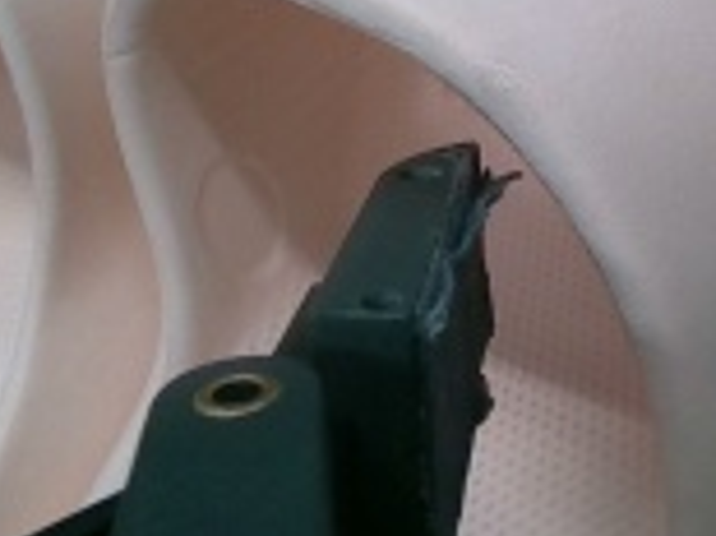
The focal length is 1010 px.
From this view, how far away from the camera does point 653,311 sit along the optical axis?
84 millimetres

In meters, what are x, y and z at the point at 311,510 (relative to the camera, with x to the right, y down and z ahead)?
(-0.002, 0.014, 0.061)

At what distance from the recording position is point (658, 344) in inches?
3.31

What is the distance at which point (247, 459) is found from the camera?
67 millimetres

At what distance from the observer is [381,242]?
3.35 inches

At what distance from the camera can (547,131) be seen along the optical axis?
84 mm

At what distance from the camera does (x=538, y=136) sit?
84 mm

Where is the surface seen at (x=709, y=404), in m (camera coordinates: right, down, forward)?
(0.031, 0.012, 0.087)

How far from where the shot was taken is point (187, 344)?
0.163 m

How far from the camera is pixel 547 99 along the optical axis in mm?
85

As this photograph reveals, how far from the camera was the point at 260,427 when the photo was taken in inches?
2.73
